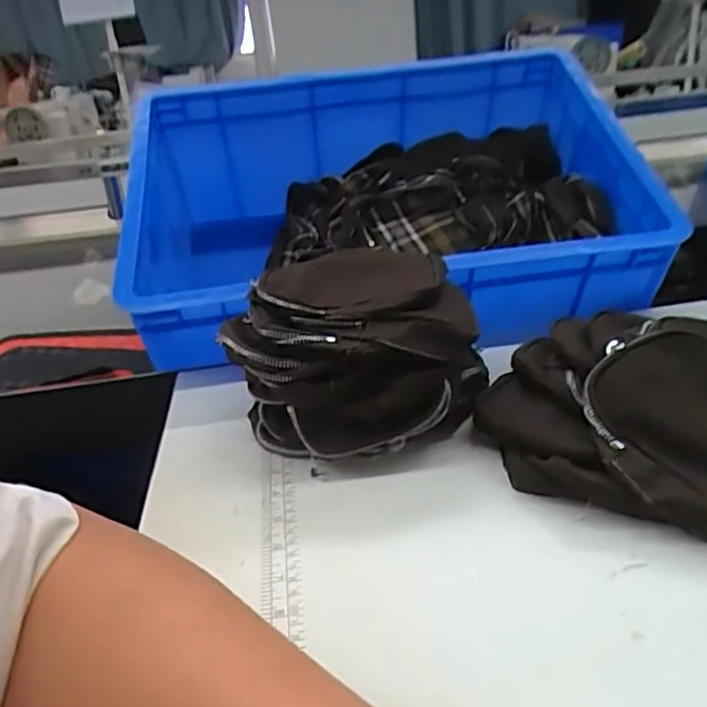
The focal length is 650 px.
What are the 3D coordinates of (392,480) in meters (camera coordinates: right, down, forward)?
(0.026, 0.085, 0.434)

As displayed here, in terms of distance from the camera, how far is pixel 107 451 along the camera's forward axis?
61.5 cm

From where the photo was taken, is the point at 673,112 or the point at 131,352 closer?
the point at 131,352

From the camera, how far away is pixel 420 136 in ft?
2.98

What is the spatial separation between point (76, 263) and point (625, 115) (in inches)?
34.39

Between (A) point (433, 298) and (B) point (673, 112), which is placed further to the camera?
(B) point (673, 112)

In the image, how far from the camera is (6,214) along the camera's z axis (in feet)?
3.27

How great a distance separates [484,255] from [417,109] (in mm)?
367

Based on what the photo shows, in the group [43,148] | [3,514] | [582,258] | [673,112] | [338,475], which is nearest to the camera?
[3,514]

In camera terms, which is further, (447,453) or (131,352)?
(131,352)

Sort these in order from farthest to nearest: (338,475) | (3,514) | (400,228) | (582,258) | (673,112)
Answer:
(673,112), (400,228), (582,258), (338,475), (3,514)

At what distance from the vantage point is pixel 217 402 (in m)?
0.56

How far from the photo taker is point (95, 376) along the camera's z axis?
60.7 centimetres

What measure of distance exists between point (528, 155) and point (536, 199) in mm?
99

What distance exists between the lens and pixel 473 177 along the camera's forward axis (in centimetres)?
81.5

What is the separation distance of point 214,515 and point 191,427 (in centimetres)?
11.6

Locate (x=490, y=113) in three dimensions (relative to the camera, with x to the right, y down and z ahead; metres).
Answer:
(0.182, -0.319, 0.867)

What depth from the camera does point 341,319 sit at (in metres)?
0.44

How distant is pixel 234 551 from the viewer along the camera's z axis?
386mm

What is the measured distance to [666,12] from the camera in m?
2.01

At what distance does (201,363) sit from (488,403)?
280 millimetres

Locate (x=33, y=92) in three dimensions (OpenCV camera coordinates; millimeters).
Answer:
(-901, -734, 1840)

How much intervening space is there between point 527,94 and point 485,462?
23.76 inches
